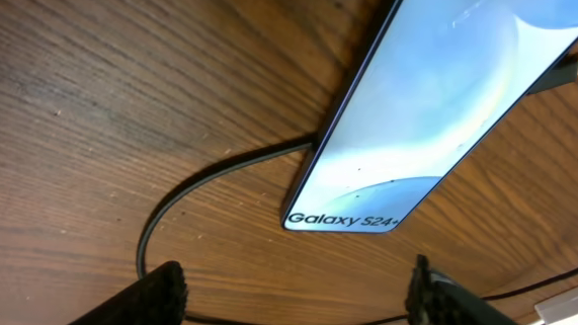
3D distance between point column 494, row 107 and point column 427, row 128: 2.8 cm
nearest pick (point column 427, row 128, point column 280, row 216): point column 427, row 128
shallower of point column 308, row 10 and point column 305, row 270: point column 308, row 10
range to point column 124, row 213: 17.2 cm
estimated depth of point column 494, row 107: 13.3 cm
distance point column 280, row 216 to point column 568, row 214: 21.9 cm
point column 568, row 214 depth (from camera): 23.4 cm
